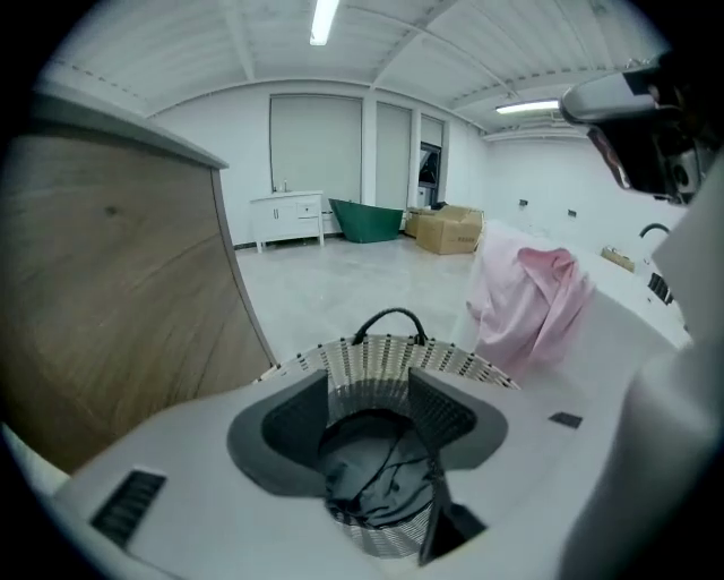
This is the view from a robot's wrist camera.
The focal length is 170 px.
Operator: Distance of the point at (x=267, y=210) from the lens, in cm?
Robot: about 203 cm
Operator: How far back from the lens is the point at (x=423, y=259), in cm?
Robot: about 201 cm
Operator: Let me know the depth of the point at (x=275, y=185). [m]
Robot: about 2.35 m
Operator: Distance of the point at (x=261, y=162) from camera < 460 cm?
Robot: yes
